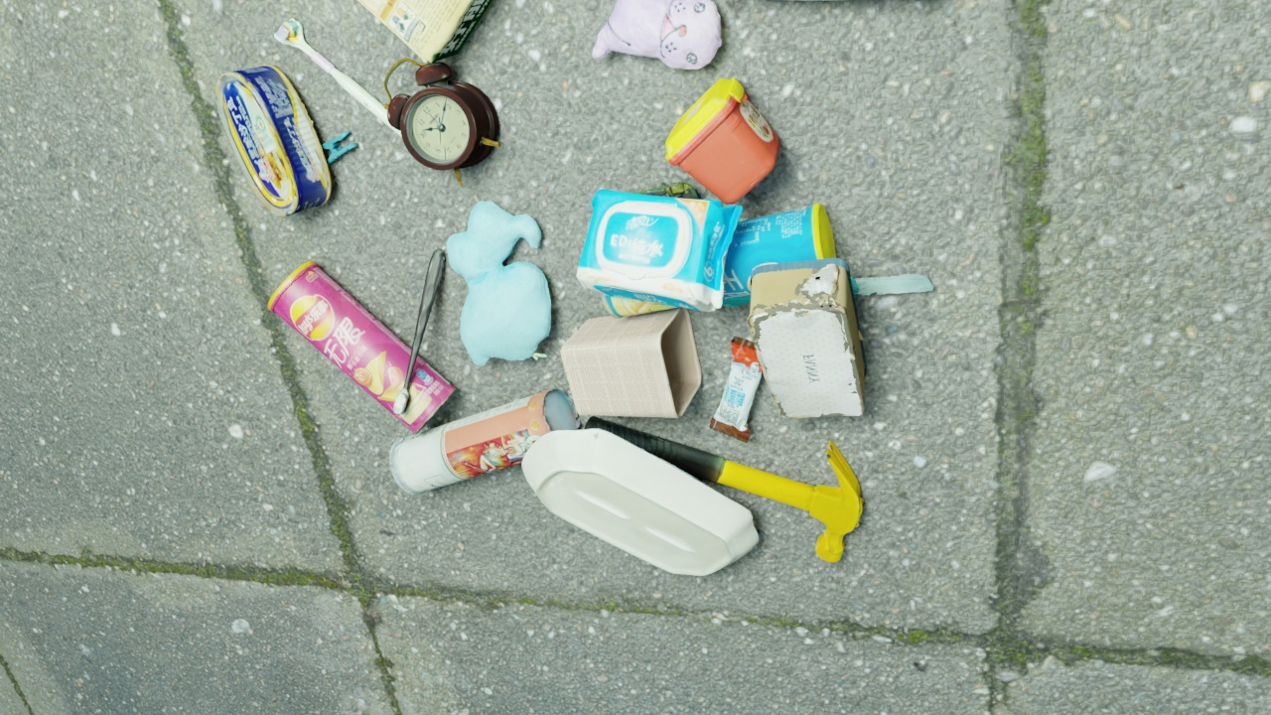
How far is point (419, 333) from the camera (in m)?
0.95
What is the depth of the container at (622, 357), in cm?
90.2
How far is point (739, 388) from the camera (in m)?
0.90
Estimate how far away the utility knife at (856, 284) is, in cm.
85.1
